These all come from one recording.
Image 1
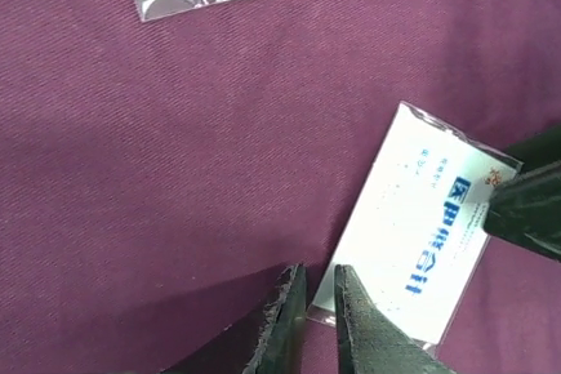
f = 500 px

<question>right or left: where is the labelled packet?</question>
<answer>right</answer>
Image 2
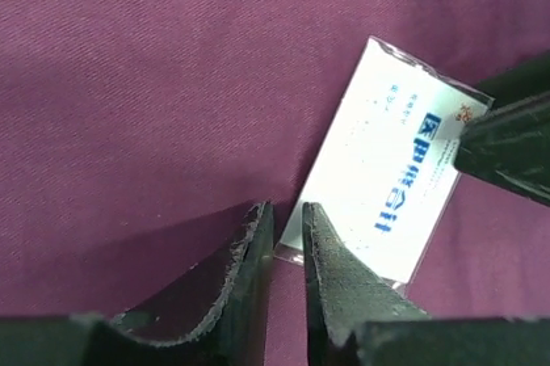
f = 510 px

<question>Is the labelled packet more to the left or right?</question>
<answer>right</answer>
